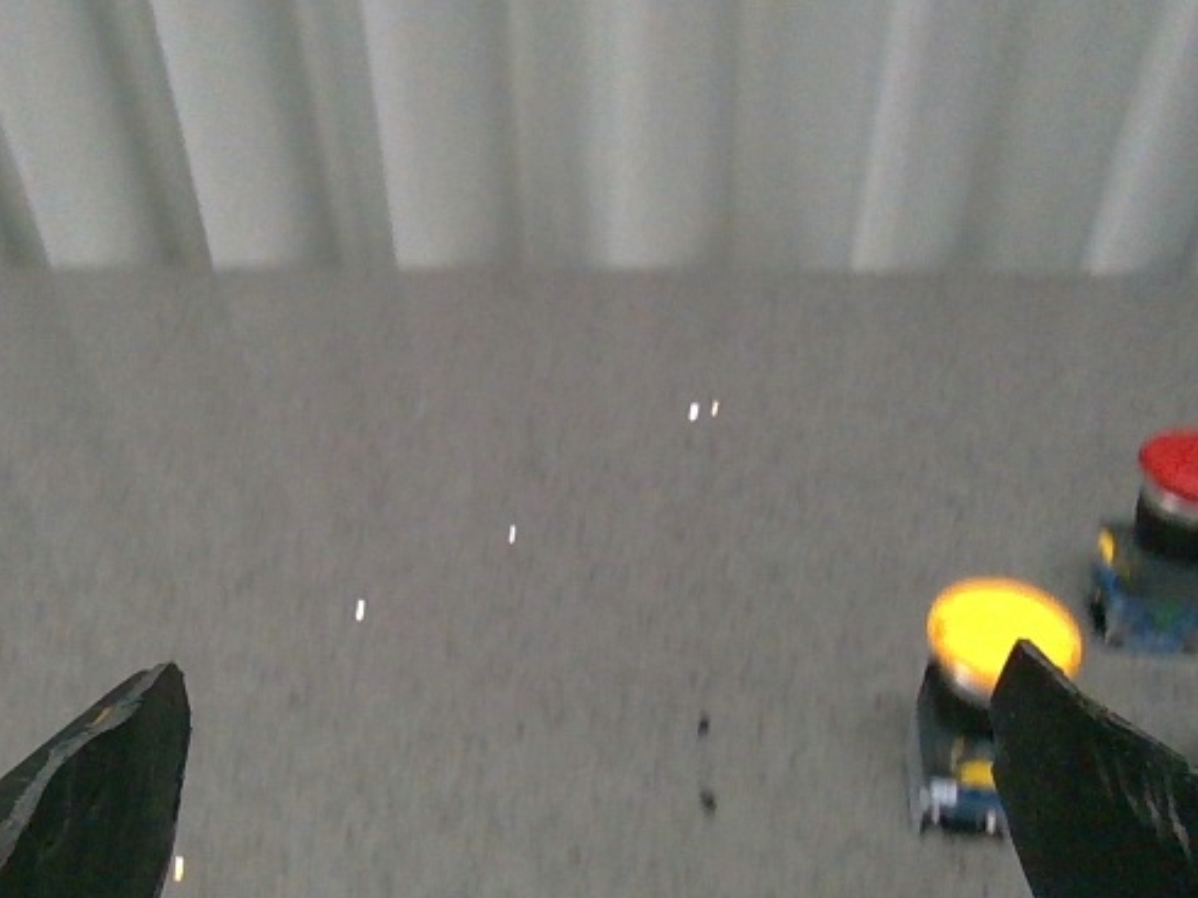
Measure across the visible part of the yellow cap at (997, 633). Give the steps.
Actual size ≈ 3.7 cm
Endpoints: (934, 651), (1070, 613)
Apparent size = sqrt((1070 - 934)^2 + (651 - 613)^2) = 141 px
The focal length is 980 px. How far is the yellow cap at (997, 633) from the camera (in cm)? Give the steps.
Distance = focal length * actual size / apparent size = 980 * 3.7 / 141 = 25.7 cm
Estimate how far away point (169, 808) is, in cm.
9.4
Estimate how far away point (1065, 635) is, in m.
0.25
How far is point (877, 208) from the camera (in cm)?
61.0
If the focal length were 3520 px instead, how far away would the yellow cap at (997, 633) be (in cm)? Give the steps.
Distance = focal length * actual size / apparent size = 3520 * 3.7 / 141 = 92.4 cm
